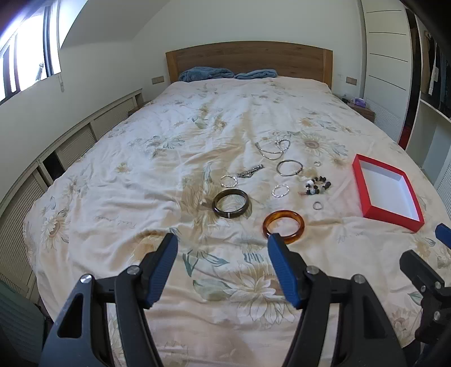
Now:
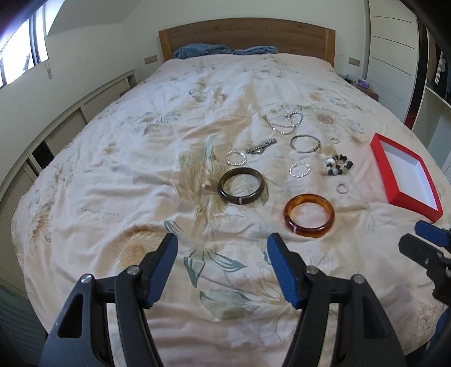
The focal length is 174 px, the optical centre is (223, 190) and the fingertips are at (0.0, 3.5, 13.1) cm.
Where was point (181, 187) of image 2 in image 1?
[183, 203]
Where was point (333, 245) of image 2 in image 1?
[301, 251]
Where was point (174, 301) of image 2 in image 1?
[172, 284]
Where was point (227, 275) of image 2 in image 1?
[214, 268]
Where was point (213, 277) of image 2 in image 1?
[203, 269]
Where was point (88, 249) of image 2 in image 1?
[104, 248]
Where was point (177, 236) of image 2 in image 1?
[178, 239]
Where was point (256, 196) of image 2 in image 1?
[241, 212]
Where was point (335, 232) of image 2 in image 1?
[304, 241]
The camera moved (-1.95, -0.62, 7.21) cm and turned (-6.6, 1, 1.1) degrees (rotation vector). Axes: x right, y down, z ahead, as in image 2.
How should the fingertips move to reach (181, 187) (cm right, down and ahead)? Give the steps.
Same point in image 1: (183, 203)
Lens distortion: small
With the camera's turn undone = (183, 203) rotated by (6.6, -1, -1.1) degrees = (180, 184)
Shift in y = 184 - 187 = -3 px, too small to triangulate
Depth by eye ≈ 26.3 cm
Right of the camera ≈ -6.5 cm
Down from the camera ≈ -0.5 cm
Offset = (right, down, depth) - fingertips = (-6.5, -0.5, 26.3) - (0.0, 3.5, 13.1) = (-6.5, -4.0, 13.2) cm
Would the fingertips close on that exact spot? no
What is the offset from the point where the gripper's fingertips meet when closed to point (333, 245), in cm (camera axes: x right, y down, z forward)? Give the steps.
Same point in image 1: (301, 251)
Lens distortion: too large to triangulate
Depth by eye ≈ 17.8 cm
Right of the camera ≈ 13.8 cm
Down from the camera ≈ 7.0 cm
Offset = (right, down, depth) - fingertips = (13.8, 7.0, 17.8) - (0.0, 3.5, 13.1) = (13.8, 3.5, 4.7) cm
Would the fingertips close on that exact spot? no
